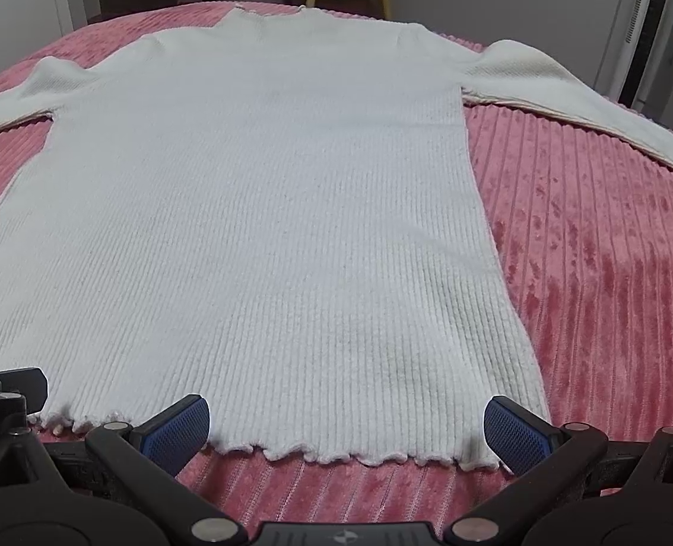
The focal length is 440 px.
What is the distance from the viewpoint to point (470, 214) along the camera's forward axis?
0.218 meters

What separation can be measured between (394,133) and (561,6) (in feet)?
5.755

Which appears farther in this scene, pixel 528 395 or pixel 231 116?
pixel 231 116

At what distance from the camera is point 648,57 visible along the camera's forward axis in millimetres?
1123

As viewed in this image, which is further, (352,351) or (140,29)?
(140,29)

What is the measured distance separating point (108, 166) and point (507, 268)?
0.257m

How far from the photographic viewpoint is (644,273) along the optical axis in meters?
0.205

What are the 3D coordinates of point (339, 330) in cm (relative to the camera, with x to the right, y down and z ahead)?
(0.1, 2.2, 17.1)

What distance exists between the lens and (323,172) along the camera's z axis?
24.6 centimetres

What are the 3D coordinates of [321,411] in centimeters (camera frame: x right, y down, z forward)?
(-0.5, 4.9, 15.1)

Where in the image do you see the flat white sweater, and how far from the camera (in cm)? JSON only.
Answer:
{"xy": [243, 227], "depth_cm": 21.5}

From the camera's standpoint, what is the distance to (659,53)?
3.623ft

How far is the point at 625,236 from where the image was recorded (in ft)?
0.735

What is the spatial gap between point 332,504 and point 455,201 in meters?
0.161

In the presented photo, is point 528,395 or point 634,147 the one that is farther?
point 634,147

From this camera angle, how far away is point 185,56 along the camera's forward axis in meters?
0.407

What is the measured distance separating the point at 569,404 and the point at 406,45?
377 millimetres

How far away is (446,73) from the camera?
0.353m
